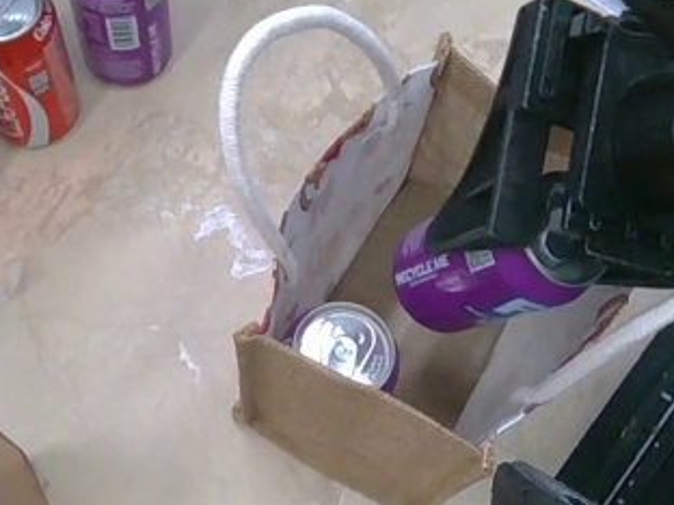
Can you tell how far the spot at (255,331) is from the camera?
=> Roughly 39.6 centimeters from the viewpoint.
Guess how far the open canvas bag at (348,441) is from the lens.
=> I'd estimate 45.4 centimeters.
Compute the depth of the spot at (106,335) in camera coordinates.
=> The depth is 54.2 centimeters.
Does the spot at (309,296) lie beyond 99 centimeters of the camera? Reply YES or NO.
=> NO
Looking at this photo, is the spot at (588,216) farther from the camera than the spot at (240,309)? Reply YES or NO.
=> NO
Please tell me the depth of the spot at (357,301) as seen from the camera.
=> Roughly 56.7 centimeters.
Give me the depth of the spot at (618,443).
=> Maybe 56.2 centimeters.
